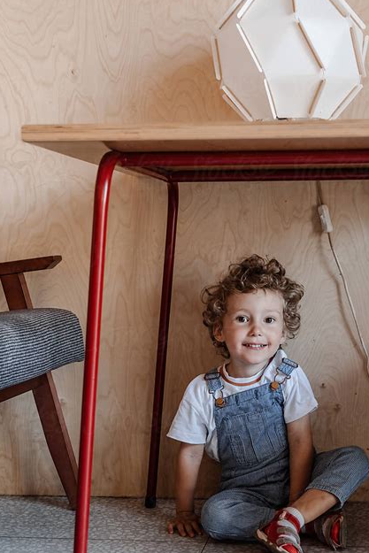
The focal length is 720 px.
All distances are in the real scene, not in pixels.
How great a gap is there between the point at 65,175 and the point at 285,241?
0.49 m

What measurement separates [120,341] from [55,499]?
0.37m

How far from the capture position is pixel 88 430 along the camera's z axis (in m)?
1.02

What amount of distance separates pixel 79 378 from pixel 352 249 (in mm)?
647

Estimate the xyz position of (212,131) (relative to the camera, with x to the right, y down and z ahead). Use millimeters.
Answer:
(37, -190, 936)

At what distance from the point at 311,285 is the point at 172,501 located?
54 centimetres

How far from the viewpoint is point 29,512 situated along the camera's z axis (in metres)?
1.45

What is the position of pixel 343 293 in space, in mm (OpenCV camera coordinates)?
(331, 35, 1484)

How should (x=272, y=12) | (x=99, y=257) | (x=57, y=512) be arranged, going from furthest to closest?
(x=57, y=512) > (x=272, y=12) > (x=99, y=257)

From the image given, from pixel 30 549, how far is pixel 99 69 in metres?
0.96

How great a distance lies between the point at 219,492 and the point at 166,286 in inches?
16.6

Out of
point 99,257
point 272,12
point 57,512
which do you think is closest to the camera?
point 99,257

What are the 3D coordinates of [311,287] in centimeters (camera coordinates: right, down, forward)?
(26, 2, 149)

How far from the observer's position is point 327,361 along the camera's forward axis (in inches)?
58.9

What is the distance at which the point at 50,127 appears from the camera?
975 millimetres

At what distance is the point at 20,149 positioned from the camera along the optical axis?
1.56 m

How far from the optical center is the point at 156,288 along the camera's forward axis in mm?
1538

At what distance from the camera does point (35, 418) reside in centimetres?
158

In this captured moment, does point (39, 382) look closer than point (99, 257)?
No

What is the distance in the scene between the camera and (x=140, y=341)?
5.07ft

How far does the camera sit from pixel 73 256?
1554 mm

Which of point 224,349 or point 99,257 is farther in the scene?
point 224,349
